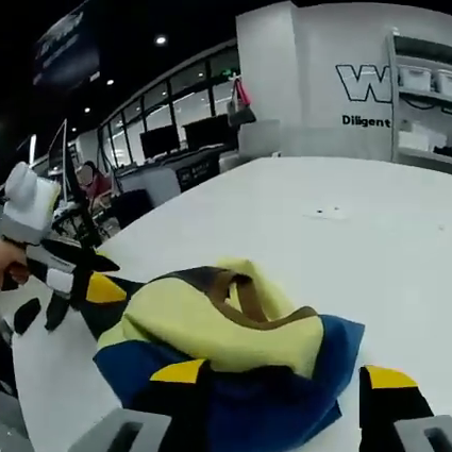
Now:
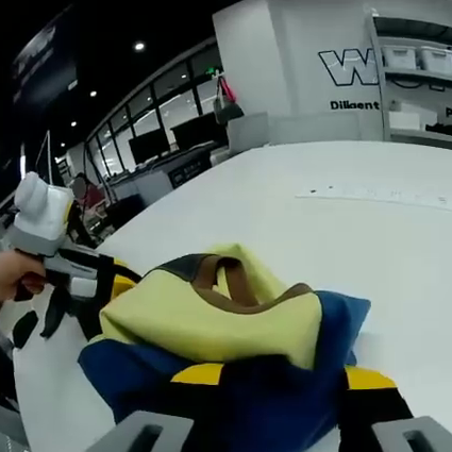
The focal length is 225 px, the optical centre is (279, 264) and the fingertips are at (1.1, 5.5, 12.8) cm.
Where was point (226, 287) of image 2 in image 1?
[237, 301]
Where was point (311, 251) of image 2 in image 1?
[313, 271]
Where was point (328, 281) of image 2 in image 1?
[328, 301]
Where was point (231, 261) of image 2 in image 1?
[243, 277]
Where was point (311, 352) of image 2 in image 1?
[312, 366]
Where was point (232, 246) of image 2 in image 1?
[243, 262]
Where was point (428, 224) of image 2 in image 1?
[425, 254]
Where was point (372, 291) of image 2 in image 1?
[368, 314]
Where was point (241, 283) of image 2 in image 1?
[252, 299]
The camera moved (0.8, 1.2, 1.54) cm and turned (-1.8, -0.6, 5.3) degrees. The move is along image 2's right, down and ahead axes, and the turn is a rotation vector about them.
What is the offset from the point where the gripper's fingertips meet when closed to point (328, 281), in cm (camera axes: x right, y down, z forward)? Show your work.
In image 1: (328, 301)
Lens distortion: too large to triangulate
Depth ≈ 20.4 cm
Right of the camera = (x - centre x) · depth / focal length = (328 - 279) · 20.4 / 225 = 4.4 cm
Down from the camera = (y - centre y) · depth / focal length = (281 - 264) · 20.4 / 225 = 1.5 cm
From the fingertips = (right, down, depth) - fingertips = (4.4, 1.5, 20.4) - (1.1, 5.5, 12.8) = (3.3, -4.0, 7.6) cm
Between the fingers? no
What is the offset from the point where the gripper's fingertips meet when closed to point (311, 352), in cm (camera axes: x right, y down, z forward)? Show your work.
In image 1: (312, 366)
Lens distortion: small
Corrected for the turn = (312, 366) rotated by (1.8, 0.6, -5.3) degrees = (323, 354)
Disparity in x = 323 - 311 = 12 px
Pixels from centre = 323 - 279 = 44 px
Depth = (focal length · move right - pixels from centre · move ahead) / disparity = (225 · 0.8 - 44 · 1.54) / 12 = (180 - 67.76) / 12 = 112.24 / 12 = 9.4 cm
Right of the camera ≈ 1.4 cm
Down from the camera ≈ 3.9 cm
From the fingertips = (right, down, depth) - fingertips = (1.4, 3.9, 9.4) - (1.1, 5.5, 12.8) = (0.3, -1.6, -3.4) cm
Between the fingers? maybe
